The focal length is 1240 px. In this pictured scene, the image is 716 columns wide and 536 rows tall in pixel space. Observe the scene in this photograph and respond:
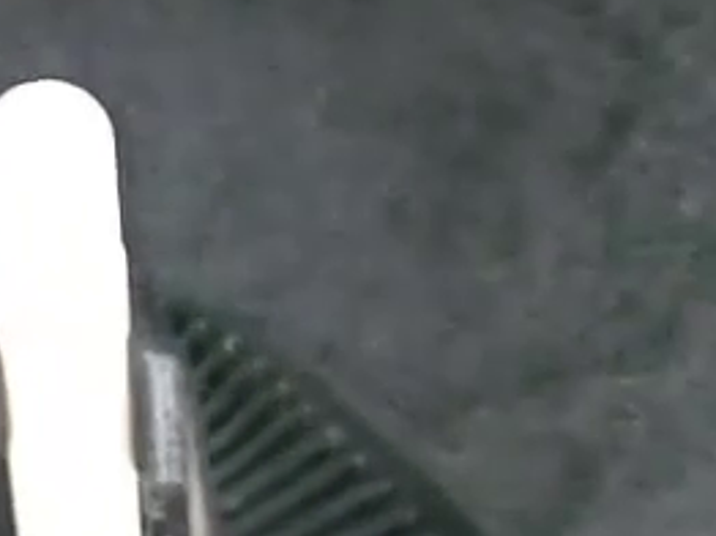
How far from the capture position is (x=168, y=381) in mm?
118

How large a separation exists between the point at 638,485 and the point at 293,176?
0.052 meters

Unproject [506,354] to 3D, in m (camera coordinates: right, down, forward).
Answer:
(0.014, 0.008, 0.128)

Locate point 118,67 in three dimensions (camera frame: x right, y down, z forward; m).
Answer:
(-0.021, -0.018, 0.107)

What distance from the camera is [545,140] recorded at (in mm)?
118

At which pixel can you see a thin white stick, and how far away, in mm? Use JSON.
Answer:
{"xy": [56, 343], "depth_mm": 117}

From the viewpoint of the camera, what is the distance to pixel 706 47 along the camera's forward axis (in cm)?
11.6

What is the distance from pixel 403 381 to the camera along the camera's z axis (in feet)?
0.420

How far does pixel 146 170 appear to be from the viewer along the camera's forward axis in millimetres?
113

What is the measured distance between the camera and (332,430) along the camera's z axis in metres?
0.112

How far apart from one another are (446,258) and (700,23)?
0.031 metres

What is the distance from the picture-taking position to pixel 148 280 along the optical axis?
116 mm

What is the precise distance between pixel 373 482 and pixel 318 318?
0.021m

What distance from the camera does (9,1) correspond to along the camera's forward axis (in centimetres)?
10.3

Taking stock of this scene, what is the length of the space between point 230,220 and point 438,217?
20mm
